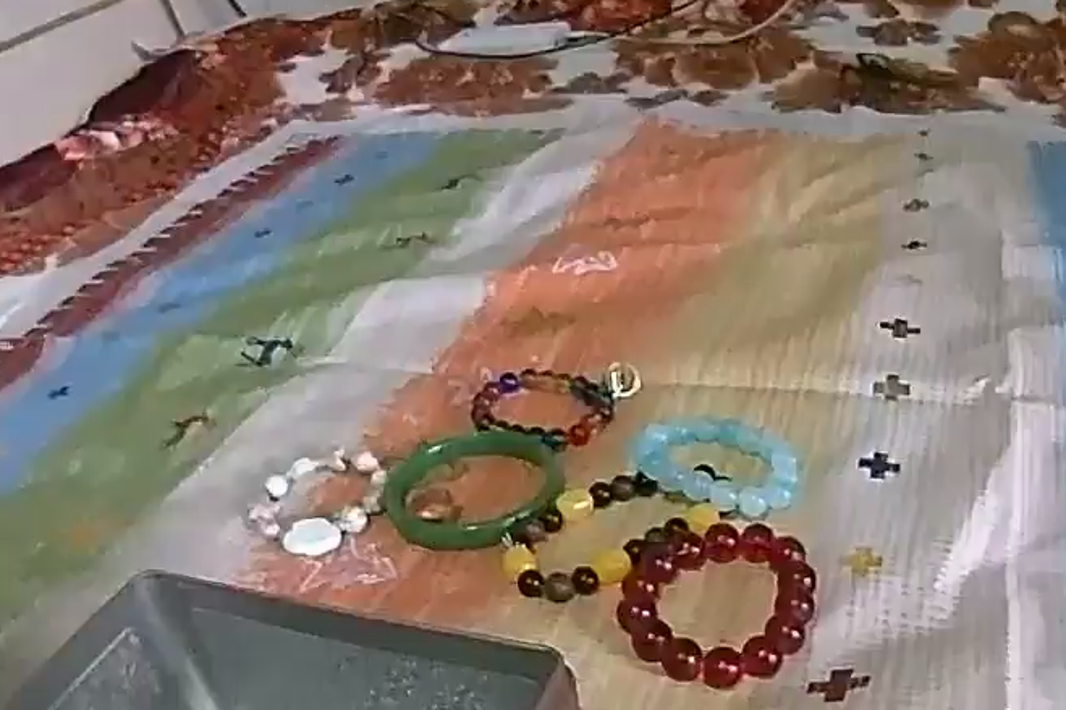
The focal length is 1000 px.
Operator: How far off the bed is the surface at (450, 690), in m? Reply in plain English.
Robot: The surface at (450, 690) is 0.049 m above the bed.
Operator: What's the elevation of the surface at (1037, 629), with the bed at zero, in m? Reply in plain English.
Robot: The surface at (1037, 629) is 0.000 m above the bed.
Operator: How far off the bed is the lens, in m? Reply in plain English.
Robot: The lens's height over the bed is 0.227 m.
